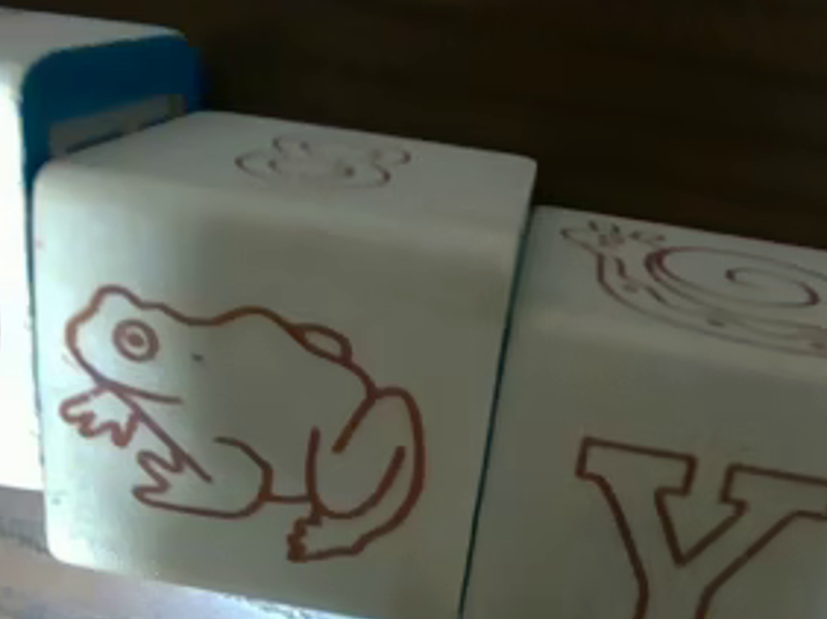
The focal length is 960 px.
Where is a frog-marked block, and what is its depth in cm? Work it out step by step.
Location: (277, 256)
Edge pixels: (39, 317), (489, 395)
Size in the image = sqrt((489 - 39)**2 + (395 - 317)**2) = 457 px
Real size ~ 2.9 cm
Depth = focal length * real size / size in the image = 960 * 2.9 / 457 = 6.1 cm
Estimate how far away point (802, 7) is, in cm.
7.6
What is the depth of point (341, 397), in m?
0.060
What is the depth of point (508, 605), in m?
0.065
